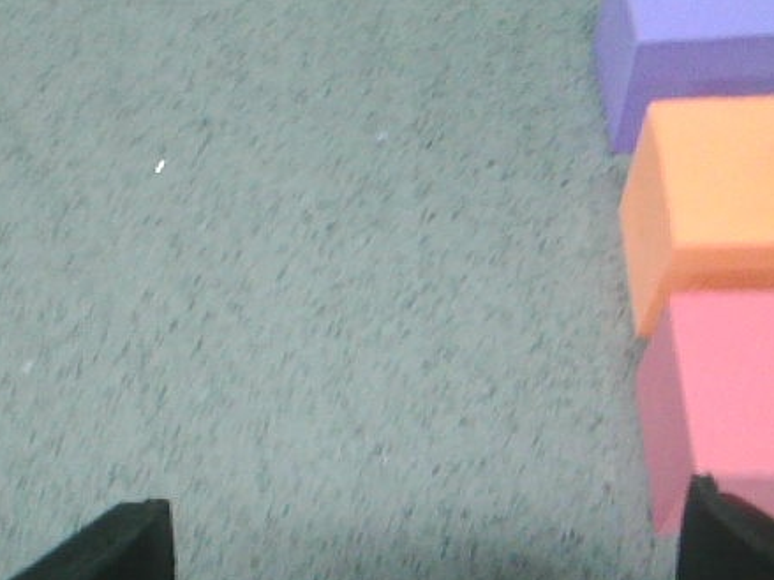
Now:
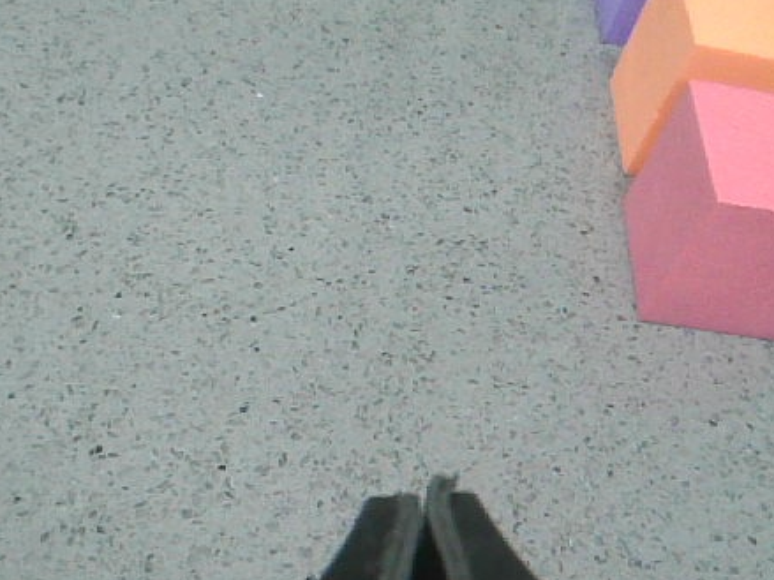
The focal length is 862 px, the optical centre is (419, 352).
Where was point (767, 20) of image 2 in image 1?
[767, 181]
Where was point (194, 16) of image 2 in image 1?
[181, 233]
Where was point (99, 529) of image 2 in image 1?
out of view
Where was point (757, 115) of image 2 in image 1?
[751, 328]
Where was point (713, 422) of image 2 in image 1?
out of view
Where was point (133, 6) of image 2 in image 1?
[121, 235]
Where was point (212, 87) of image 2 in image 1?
[203, 321]
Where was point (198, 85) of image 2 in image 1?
[190, 322]
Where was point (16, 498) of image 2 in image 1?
out of view
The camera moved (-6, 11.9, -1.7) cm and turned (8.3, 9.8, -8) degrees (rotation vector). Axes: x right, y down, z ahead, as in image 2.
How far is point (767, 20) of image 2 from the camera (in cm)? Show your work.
In image 1: (767, 181)
Lens distortion: small
Corrected for the turn = (767, 181) rotated by (-8.3, -9.8, 8) degrees = (612, 350)
Parallax in y = 350 − 20 = 330 px
Pixels from centre = 350 − 352 = -2 px
Depth = (focal length × move down − pixels from centre × move ahead) / parallax = (862 × 11.9 − (-2) × (-1.7)) / 330 = (10257.8 − 3.4) / 330 = 10254.4 / 330 = 31.1 cm
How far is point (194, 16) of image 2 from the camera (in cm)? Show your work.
In image 1: (181, 233)
Lens distortion: small
Corrected for the turn = (181, 233) rotated by (-8.3, -9.8, 8) degrees = (29, 311)
Parallax in y = 311 − 16 = 295 px
Pixels from centre = 311 − 352 = -41 px
Depth = (focal length × move down − pixels from centre × move ahead) / parallax = (862 × 11.9 − (-41) × (-1.7)) / 295 = (10257.8 − 69.7) / 295 = 10188.1 / 295 = 34.5 cm
